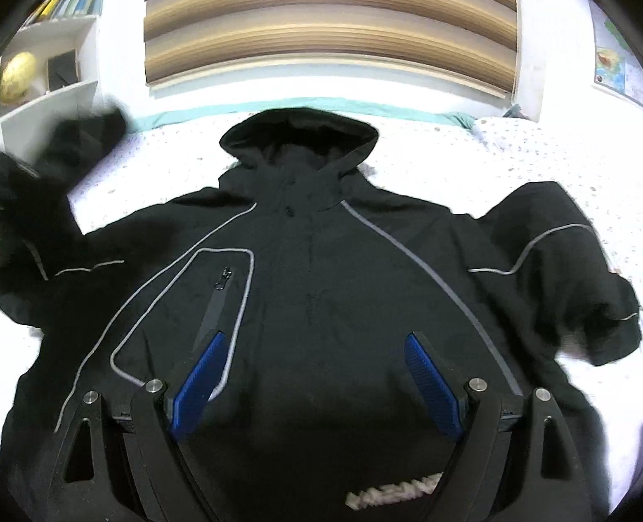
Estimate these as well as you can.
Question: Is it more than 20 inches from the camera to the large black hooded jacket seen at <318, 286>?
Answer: no

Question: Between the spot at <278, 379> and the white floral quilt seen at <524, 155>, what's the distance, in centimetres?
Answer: about 77.7 centimetres

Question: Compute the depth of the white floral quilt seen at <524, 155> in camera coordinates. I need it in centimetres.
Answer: about 49.0 centimetres

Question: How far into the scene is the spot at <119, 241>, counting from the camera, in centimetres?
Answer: about 25.5 centimetres

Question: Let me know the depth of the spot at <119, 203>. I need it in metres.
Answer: about 0.403 metres

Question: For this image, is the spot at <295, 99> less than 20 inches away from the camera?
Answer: no

